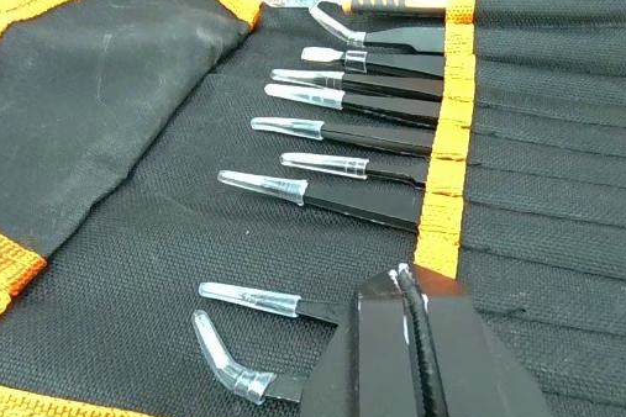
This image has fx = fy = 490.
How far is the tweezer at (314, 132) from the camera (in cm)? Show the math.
Physical size: about 5.7 cm
Endpoints: (251, 127), (432, 144)
Size in the image = sqrt((432 - 251)^2 + (144 - 127)^2) = 182 px
Distance from the camera = focal length * physical size / size in the image = 490 * 5.7 / 182 = 15.3 cm
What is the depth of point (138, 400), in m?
0.102
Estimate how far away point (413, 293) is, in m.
0.084
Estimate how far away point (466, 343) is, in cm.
6.9
